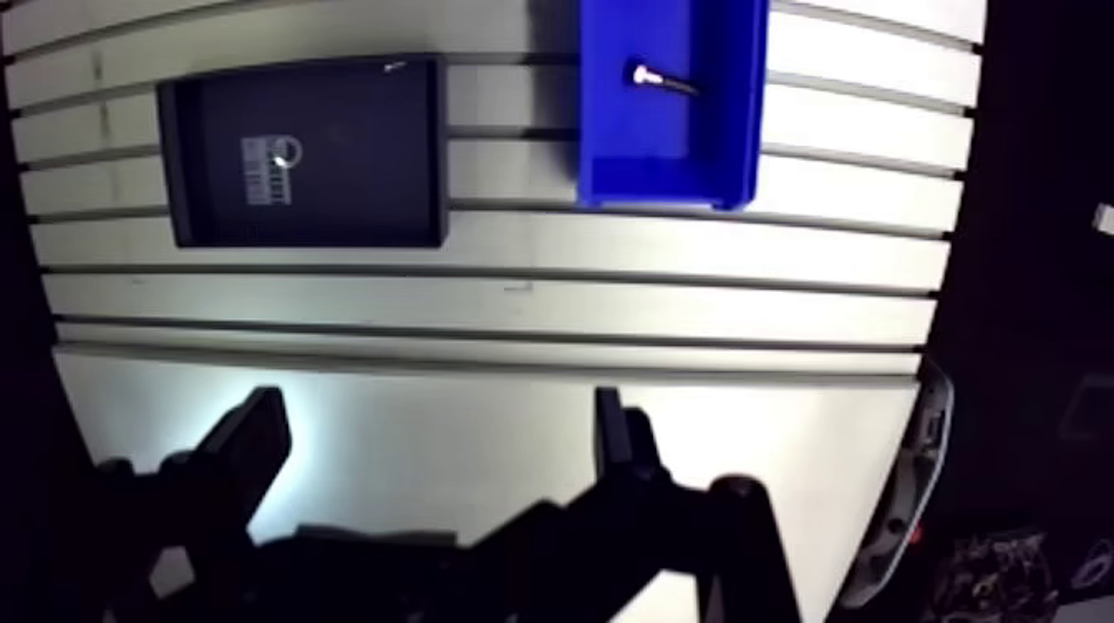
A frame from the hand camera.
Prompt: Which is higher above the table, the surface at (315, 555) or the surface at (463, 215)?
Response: the surface at (315, 555)

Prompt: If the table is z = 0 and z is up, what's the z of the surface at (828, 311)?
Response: 0.0 centimetres

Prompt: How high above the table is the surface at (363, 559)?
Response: 34.8 centimetres

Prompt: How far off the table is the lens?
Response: 42.0 centimetres

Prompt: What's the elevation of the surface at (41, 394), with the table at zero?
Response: 3.0 centimetres

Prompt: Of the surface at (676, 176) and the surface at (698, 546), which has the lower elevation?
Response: the surface at (676, 176)

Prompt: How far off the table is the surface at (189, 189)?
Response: 2.5 centimetres

